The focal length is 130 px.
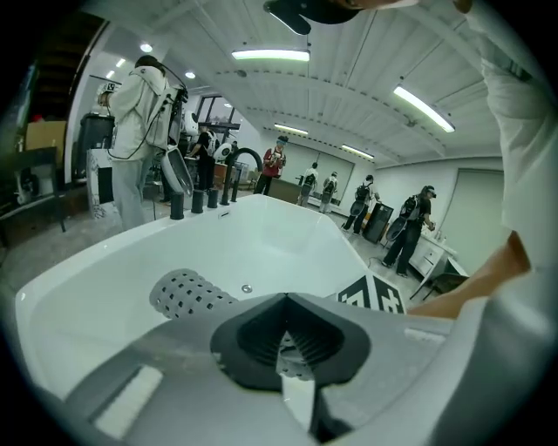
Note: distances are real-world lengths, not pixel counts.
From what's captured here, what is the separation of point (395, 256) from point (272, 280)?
92.96 inches

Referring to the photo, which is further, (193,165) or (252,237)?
(193,165)

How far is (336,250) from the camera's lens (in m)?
0.75

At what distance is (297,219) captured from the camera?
1.19m

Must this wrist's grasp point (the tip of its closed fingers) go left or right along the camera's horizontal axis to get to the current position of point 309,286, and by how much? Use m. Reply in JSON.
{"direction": "right", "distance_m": 0.183}

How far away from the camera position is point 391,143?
259.1 cm

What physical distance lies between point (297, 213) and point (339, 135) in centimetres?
361.1

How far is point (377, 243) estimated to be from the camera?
306.7cm

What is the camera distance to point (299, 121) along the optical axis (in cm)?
332.4

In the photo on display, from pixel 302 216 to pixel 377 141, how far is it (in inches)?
151.53

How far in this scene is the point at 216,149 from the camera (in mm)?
2297

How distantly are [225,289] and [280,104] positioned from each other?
420.2 cm

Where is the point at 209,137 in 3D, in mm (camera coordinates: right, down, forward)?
(-1420, -1743, 2119)

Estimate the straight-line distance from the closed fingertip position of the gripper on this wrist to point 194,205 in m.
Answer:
0.47

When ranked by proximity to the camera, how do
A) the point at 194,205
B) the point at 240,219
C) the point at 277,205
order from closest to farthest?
the point at 194,205, the point at 240,219, the point at 277,205

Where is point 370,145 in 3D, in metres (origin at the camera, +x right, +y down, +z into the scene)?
(2.652, -2.374, 3.127)

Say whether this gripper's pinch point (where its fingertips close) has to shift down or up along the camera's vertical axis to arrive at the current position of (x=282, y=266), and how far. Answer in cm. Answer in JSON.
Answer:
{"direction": "down", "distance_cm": 27.6}

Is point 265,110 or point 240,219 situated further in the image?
point 265,110

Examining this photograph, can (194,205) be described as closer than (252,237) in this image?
Yes

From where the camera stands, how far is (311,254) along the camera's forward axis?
3.736ft

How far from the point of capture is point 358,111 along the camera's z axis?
2.09 metres

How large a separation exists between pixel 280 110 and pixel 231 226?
4.14 m

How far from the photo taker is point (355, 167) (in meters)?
4.25

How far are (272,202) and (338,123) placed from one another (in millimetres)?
3480

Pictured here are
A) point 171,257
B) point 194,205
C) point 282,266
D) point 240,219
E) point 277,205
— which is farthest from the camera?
point 277,205

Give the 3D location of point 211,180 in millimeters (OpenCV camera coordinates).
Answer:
(-1633, -1038, 2758)

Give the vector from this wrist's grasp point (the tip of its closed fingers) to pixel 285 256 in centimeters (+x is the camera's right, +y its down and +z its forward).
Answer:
(2.5, 22.5, 103.9)
